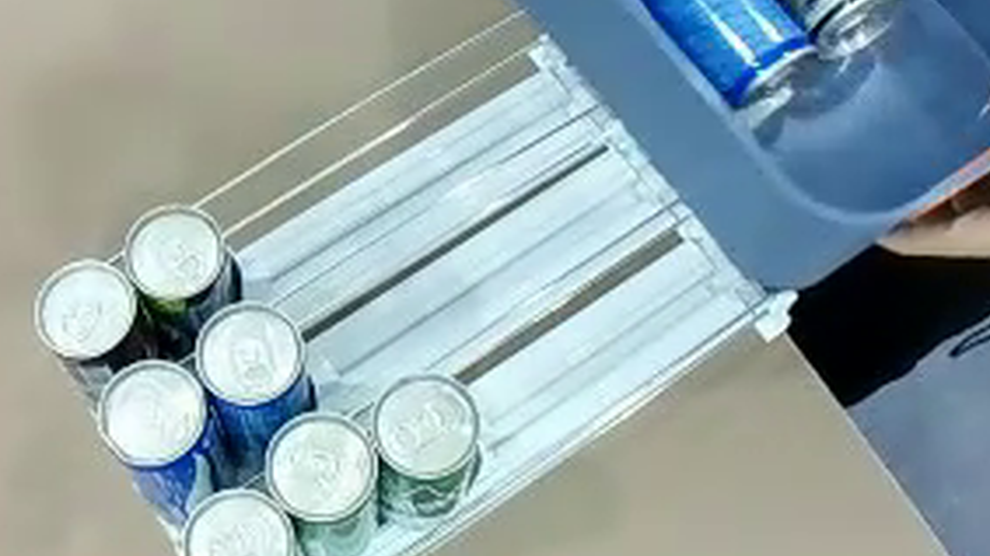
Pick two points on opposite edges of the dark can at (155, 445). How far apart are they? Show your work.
True size ~ 4.6 cm
Endpoints: (126, 465), (207, 410)
Apparent size = sqrt((207 - 126)**2 + (465 - 410)**2) = 98 px
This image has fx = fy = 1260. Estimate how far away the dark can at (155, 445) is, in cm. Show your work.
Distance from the camera = focal length * true size / apparent size = 1260 * 4.6 / 98 = 59.1 cm
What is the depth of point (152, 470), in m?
0.573
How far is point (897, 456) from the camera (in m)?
1.716
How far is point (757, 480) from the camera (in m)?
0.723
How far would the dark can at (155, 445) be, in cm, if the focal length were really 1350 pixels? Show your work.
Distance from the camera = focal length * true size / apparent size = 1350 * 4.6 / 98 = 63.4 cm
